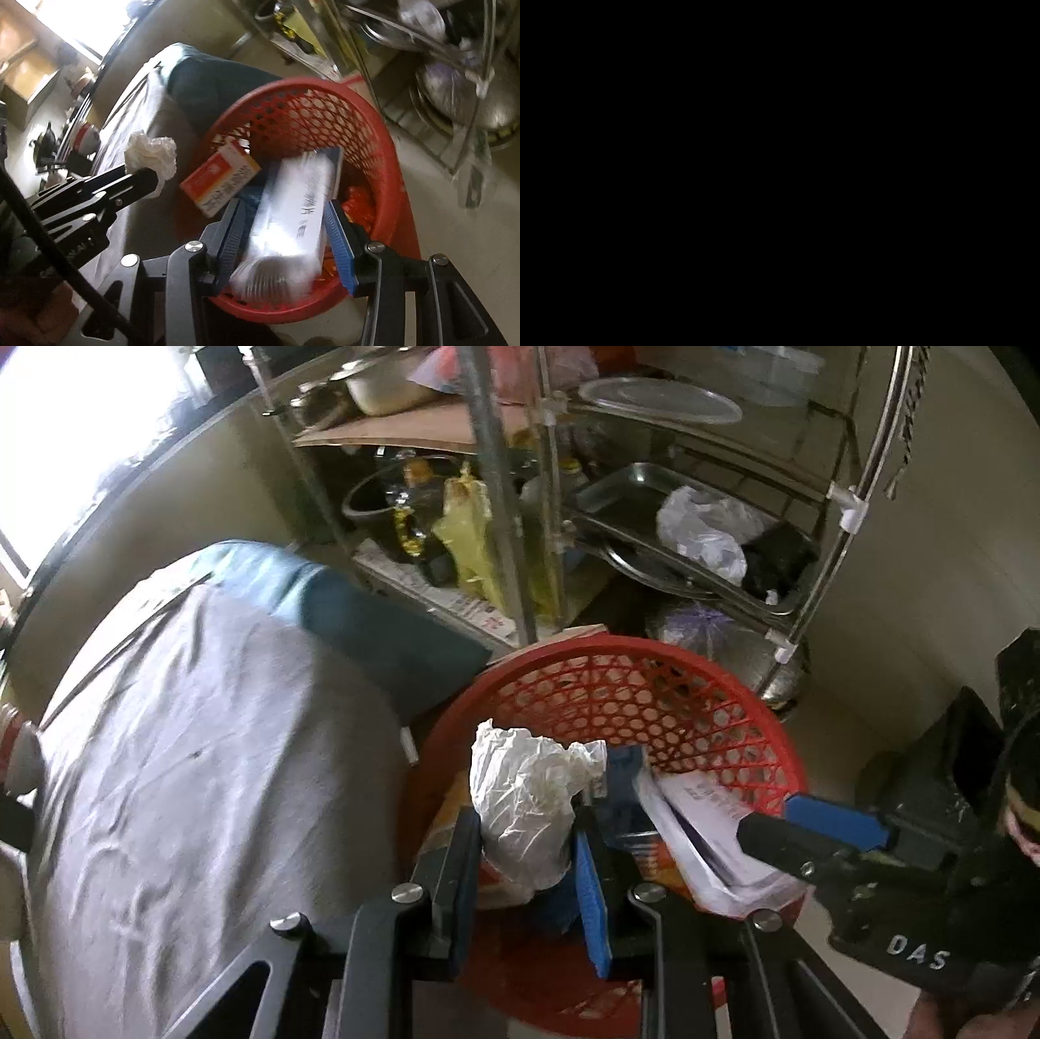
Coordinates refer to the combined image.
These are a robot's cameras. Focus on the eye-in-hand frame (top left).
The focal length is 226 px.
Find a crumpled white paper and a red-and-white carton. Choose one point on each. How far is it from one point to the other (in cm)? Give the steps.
Crumpled white paper: at (152, 152), depth ≈ 15.2 cm
Red-and-white carton: at (220, 179), depth ≈ 23.1 cm
Difference in the image plane ≈ 4.6 cm
Depth difference = 23.1 - 15.2 = 7.9 cm
Distance = sqrt(difference in the image plane^2 + depth difference^2) = sqrt(4.6^2 + 7.9^2) = 9.1 cm
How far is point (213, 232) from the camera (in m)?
0.09
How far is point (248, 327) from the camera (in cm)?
24.7
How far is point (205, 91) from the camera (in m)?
0.33
